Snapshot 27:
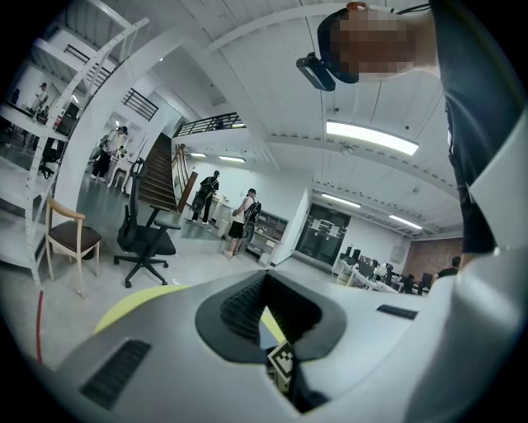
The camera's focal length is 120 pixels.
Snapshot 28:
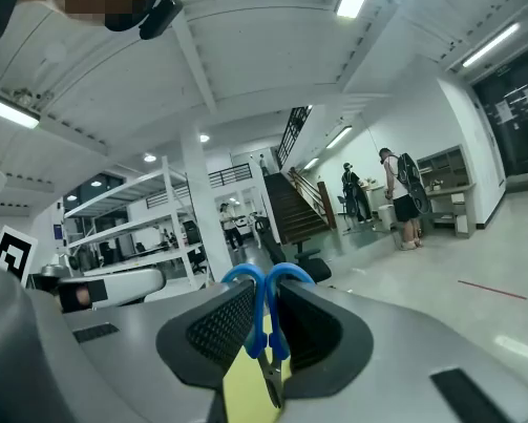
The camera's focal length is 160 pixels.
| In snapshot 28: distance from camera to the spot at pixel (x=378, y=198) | 2.8m |
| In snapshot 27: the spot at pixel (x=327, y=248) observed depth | 4.6m |
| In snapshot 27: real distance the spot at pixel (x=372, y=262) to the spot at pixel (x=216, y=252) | 3.9m |
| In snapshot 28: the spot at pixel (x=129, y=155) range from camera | 1.8m |
